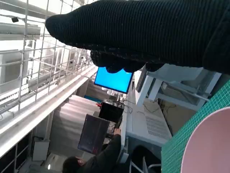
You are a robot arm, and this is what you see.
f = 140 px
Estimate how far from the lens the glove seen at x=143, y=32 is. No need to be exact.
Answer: approximately 6 cm
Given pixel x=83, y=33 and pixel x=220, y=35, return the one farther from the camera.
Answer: pixel x=83, y=33
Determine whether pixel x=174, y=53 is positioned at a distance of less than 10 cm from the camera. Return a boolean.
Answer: true
